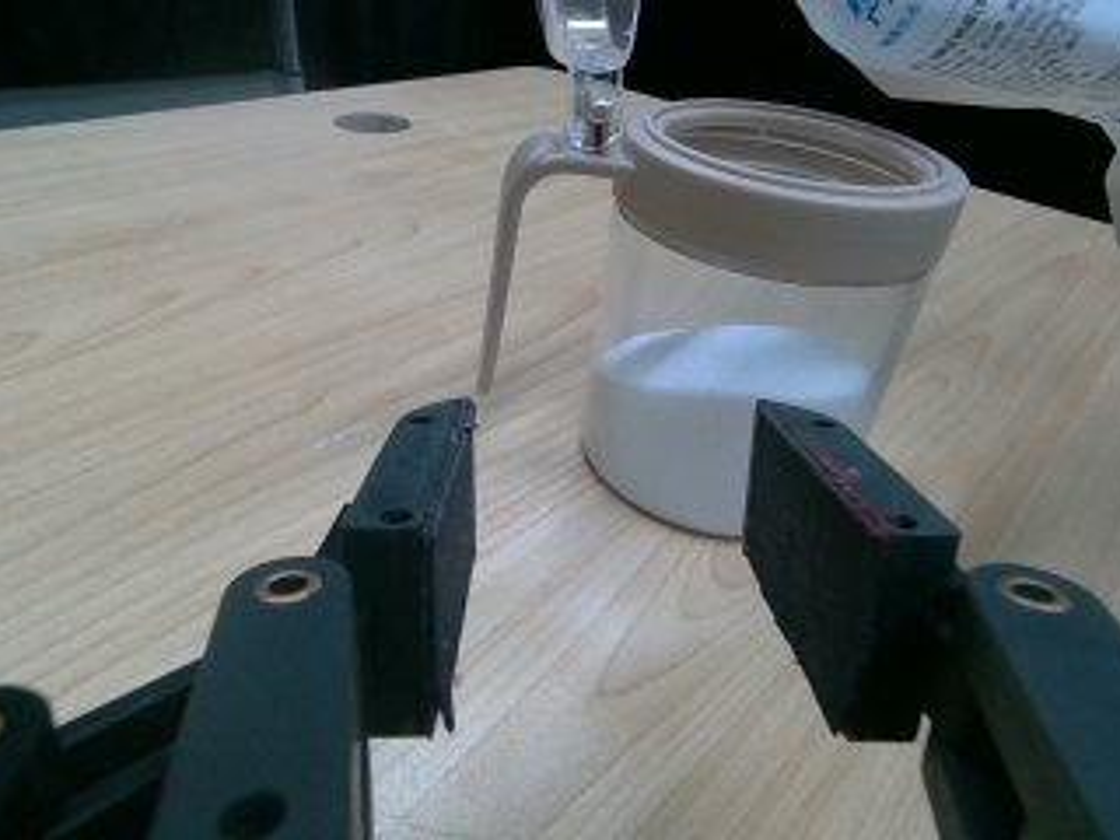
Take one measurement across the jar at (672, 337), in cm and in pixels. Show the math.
Actual span: about 11.3 cm
Edges: (610, 485), (772, 101)
Span in pixels = sqrt((772 - 610)^2 + (485 - 101)^2) = 417 px
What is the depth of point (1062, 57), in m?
0.170
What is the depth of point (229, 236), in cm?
32.8
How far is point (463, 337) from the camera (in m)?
0.276
